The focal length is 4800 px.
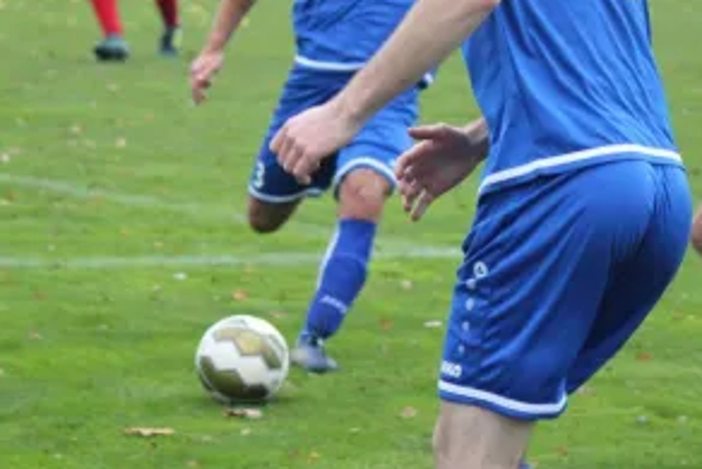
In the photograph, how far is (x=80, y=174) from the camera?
23.7m

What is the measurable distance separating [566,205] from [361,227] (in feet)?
23.8

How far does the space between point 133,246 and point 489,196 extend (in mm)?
11194

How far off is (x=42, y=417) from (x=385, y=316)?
3607mm

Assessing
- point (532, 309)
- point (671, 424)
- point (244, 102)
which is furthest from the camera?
point (244, 102)

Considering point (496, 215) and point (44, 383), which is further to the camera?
point (44, 383)

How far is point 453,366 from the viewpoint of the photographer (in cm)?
872

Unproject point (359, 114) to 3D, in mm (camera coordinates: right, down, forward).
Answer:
(14, -204, 8163)

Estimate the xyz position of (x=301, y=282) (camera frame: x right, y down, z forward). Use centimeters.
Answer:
(-19, 18, 1847)

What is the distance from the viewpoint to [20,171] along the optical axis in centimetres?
2366

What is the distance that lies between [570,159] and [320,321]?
23.2ft

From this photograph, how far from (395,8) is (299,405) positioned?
2.31 m

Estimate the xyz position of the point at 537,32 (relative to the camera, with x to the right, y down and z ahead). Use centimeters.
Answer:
(33, -36, 857)

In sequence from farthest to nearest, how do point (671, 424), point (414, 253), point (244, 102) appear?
point (244, 102) > point (414, 253) > point (671, 424)

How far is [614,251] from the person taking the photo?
8580 mm

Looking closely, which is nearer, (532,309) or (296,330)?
(532,309)

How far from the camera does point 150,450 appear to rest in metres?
13.3

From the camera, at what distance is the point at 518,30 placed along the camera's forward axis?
858cm

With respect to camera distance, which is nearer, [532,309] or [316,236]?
[532,309]

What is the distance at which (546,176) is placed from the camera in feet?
28.0

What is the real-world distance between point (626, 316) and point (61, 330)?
7.61 meters

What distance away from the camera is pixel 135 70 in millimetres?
32972

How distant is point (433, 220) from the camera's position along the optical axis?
22010 mm
